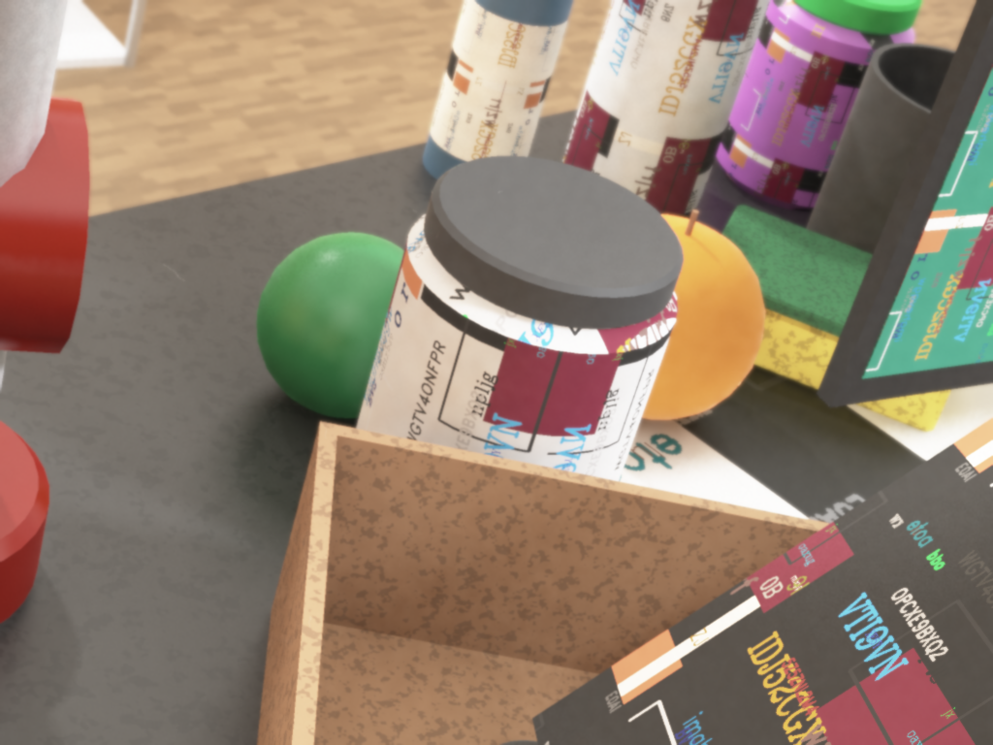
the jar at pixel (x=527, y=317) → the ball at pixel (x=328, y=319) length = 11.8 cm
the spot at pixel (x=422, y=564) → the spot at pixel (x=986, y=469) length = 19.5 cm
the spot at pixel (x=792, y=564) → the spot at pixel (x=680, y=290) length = 23.3 cm
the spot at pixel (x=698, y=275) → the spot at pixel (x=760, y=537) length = 15.2 cm
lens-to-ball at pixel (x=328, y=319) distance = 74.9 cm
